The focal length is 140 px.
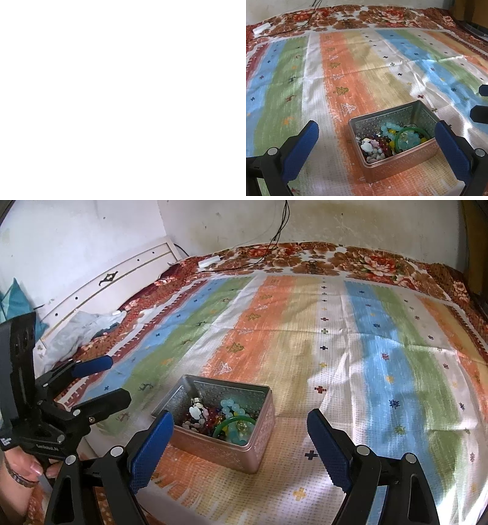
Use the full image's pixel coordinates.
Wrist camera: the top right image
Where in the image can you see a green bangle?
(398, 139)

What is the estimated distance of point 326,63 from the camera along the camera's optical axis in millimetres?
479

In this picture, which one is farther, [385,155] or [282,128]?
[282,128]

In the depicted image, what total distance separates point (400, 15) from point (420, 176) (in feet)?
3.514

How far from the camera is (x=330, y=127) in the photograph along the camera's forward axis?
287mm

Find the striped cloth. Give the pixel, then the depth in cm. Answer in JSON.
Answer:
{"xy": [350, 68], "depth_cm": 45.7}

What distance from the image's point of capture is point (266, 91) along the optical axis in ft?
1.156

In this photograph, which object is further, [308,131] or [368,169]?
[368,169]

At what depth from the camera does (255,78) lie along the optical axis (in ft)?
1.294

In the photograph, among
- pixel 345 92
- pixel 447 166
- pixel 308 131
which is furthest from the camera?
pixel 345 92

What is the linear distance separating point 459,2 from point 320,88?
1.309 metres

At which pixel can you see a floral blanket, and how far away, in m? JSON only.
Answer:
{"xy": [373, 14], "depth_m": 0.921}

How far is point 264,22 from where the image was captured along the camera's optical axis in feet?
2.545

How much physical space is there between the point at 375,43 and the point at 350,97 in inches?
14.14

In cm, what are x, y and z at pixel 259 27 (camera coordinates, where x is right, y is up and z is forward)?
(-78.6, 47.0, 72.0)

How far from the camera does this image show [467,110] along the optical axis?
1.047 ft

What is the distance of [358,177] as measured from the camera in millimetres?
212

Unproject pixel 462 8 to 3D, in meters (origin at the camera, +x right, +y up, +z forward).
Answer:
(0.831, 0.768, 0.868)

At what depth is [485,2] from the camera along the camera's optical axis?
631mm

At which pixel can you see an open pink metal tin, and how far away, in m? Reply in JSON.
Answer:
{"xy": [404, 161], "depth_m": 0.190}

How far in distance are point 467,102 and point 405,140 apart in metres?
0.237
